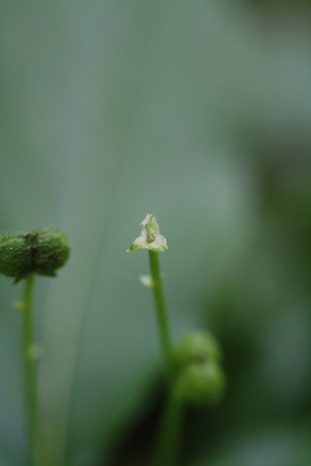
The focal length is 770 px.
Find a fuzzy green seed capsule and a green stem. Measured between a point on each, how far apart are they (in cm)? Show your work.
Fuzzy green seed capsule: at (201, 383), depth: about 8.0 cm
Green stem: at (161, 314), depth: about 7.2 cm
Difference in the image plane: about 0.9 cm
Depth difference = 8.0 - 7.2 = 0.8 cm
Distance = sqrt(difference in the image plane^2 + depth difference^2) = sqrt(0.9^2 + 0.8^2) = 1.2 cm
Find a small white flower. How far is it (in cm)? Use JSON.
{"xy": [149, 236], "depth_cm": 6.3}
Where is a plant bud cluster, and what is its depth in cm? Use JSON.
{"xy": [199, 369], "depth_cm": 8.1}
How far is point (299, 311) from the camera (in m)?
0.101
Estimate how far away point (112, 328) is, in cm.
9.7
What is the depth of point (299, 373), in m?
0.098
